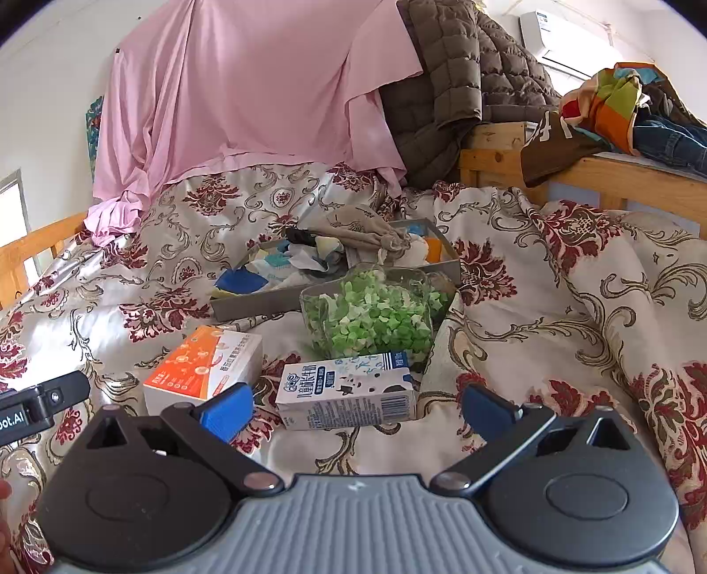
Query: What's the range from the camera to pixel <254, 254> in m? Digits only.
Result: 0.628
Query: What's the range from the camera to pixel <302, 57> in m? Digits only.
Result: 0.948
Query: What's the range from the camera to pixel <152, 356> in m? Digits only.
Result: 0.349
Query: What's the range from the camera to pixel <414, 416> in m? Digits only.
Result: 0.258
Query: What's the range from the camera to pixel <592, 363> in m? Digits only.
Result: 0.253
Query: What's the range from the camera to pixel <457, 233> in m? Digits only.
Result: 0.530
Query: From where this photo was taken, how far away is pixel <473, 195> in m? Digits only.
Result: 0.596
